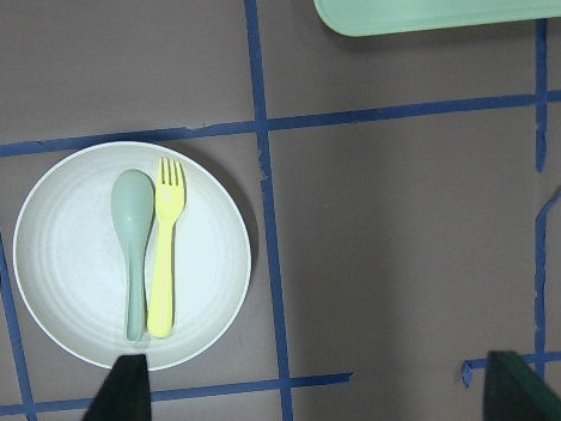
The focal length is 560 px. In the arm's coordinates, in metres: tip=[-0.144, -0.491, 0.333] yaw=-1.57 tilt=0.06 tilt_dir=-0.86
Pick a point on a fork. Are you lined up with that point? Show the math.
Fork: at (171, 184)
Where the gripper would land: (280, 209)
Error right in the picture ≈ -0.094 m
Error up in the picture ≈ 0.025 m
Picture right, in the arm's axes = (cos(yaw), sin(yaw)) = (cos(-1.57), sin(-1.57)) = (0.001, -1.000)
Picture up, in the arm's axes = (-sin(yaw), cos(yaw)) = (1.000, 0.001)
Move = error right * picture right + error up * picture up = -0.094 * (0.001, -1.000) + 0.025 * (1.000, 0.001) = (0.025, 0.094) m
New position = tip + move = (-0.144, -0.491) + (0.025, 0.094) = (-0.119, -0.397) m
Length of the move = sqrt(0.025^2 + 0.094^2) = 0.097 m
Lined up (within 0.02 m)? 0.097 >= 0.02, so no
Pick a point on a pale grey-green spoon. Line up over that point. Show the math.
Pale grey-green spoon: at (130, 191)
Where the gripper would land: (280, 209)
Error right in the picture ≈ -0.128 m
Error up in the picture ≈ 0.019 m
Picture right, in the arm's axes = (cos(yaw), sin(yaw)) = (cos(-1.57), sin(-1.57)) = (0.001, -1.000)
Picture up, in the arm's axes = (-sin(yaw), cos(yaw)) = (1.000, 0.001)
Move = error right * picture right + error up * picture up = -0.128 * (0.001, -1.000) + 0.019 * (1.000, 0.001) = (0.019, 0.128) m
New position = tip + move = (-0.144, -0.491) + (0.019, 0.128) = (-0.125, -0.363) m
Length of the move = sqrt(0.019^2 + 0.128^2) = 0.129 m
Lined up to begin with (within 0.02 m)? 0.129 >= 0.02, so no
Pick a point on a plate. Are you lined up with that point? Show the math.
Plate: at (67, 254)
Where the gripper would land: (280, 209)
Error right in the picture ≈ -0.191 m
Error up in the picture ≈ -0.037 m
Picture right, in the arm's axes = (cos(yaw), sin(yaw)) = (cos(-1.57), sin(-1.57)) = (0.001, -1.000)
Picture up, in the arm's axes = (-sin(yaw), cos(yaw)) = (1.000, 0.001)
Move = error right * picture right + error up * picture up = -0.191 * (0.001, -1.000) + (-0.037) * (1.000, 0.001) = (-0.037, 0.191) m
New position = tip + move = (-0.144, -0.491) + (-0.037, 0.191) = (-0.181, -0.300) m
Length of the move = sqrt((-0.037)^2 + 0.191^2) = 0.195 m
Lined up (within 0.02 m)? 0.195 >= 0.02, so no
